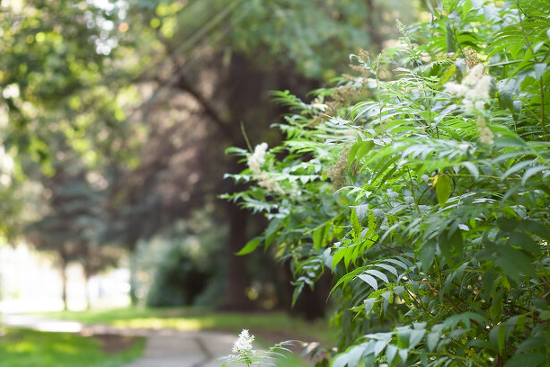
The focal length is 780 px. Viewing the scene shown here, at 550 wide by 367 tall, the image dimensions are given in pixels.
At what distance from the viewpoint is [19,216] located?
19177 millimetres

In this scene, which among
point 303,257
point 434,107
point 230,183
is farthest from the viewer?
point 230,183

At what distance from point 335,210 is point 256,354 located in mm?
846

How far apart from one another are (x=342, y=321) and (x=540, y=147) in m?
1.40

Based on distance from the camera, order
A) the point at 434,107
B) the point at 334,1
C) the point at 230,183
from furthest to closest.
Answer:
the point at 230,183 → the point at 334,1 → the point at 434,107

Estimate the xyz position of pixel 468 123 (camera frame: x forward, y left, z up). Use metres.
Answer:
(2.23, -0.56, 0.17)

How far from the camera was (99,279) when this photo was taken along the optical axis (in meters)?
50.6

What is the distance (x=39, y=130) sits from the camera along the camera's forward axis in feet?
41.8

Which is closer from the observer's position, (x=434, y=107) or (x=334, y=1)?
(x=434, y=107)

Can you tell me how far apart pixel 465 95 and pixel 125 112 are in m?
14.7

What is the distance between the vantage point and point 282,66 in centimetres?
1374

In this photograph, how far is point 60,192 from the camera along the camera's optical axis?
31657 millimetres

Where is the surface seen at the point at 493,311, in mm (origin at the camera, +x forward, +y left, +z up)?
(2181, -625, -366)

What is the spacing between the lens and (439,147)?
195 centimetres

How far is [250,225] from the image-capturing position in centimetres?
1821

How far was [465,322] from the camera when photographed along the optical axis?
2.10 meters

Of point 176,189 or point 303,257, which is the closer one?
point 303,257

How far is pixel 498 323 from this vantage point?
231cm

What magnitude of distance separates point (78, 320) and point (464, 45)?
67.9ft

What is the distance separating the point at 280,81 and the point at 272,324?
4503 millimetres

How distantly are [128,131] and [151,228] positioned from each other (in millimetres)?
4981

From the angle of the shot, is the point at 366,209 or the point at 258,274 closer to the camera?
the point at 366,209

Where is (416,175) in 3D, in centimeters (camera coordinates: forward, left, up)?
(231, -42, 2)
